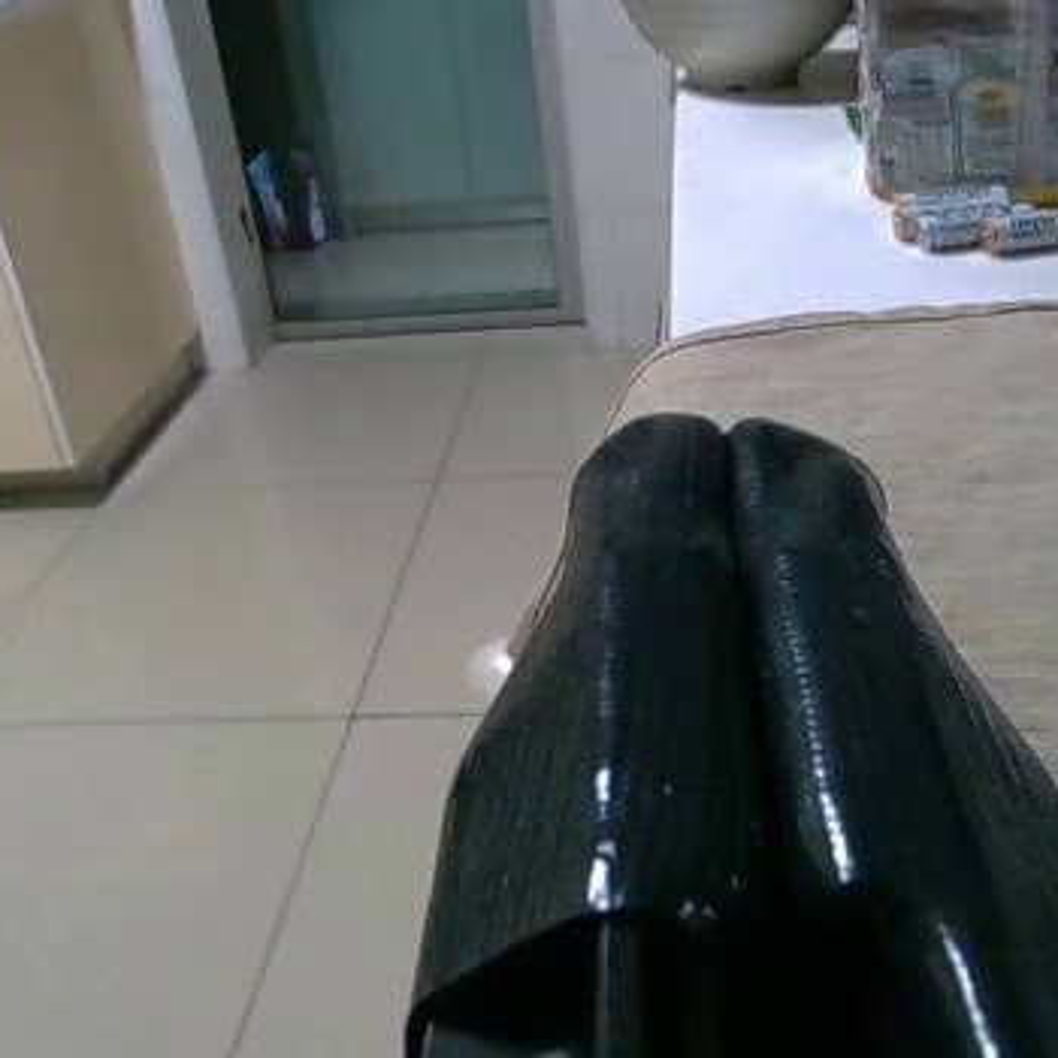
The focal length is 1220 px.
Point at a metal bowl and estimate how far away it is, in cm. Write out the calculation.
Position in the image: (736, 40)
Edges: (633, 20), (829, 38)
Apparent size = √((829 − 633)² + (38 − 20)²) = 197 px
Actual size ≈ 12.1 cm
Depth = focal length × actual size ÷ apparent size = 1220 × 12.1 ÷ 197 = 74.9 cm
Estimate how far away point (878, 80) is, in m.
0.523
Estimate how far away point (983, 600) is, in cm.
27.2
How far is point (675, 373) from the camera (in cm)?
40.2
